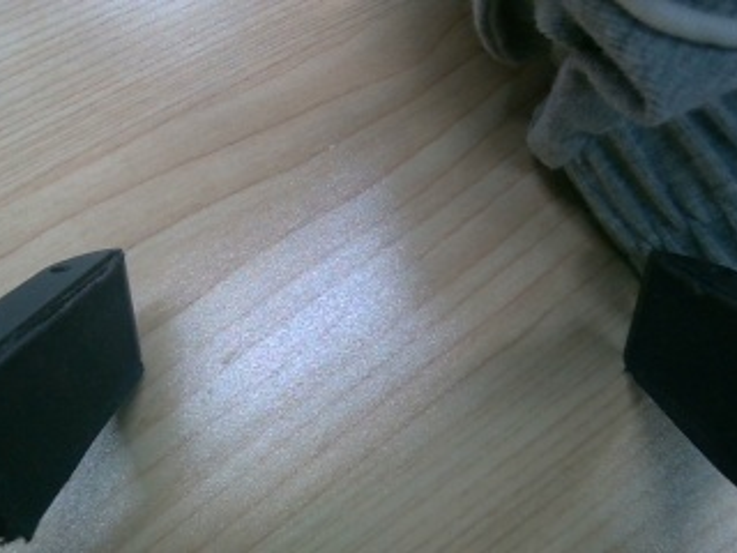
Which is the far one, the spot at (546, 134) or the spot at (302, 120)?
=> The spot at (302, 120)
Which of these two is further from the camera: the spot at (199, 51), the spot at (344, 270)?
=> The spot at (199, 51)
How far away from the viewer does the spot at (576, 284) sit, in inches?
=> Around 4.2 in
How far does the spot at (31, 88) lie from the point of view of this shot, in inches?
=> Around 4.7 in
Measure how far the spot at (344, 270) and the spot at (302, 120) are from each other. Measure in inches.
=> Around 1.6 in
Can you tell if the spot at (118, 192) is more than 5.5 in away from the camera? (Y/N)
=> N
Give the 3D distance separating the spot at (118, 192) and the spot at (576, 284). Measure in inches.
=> Around 4.0 in
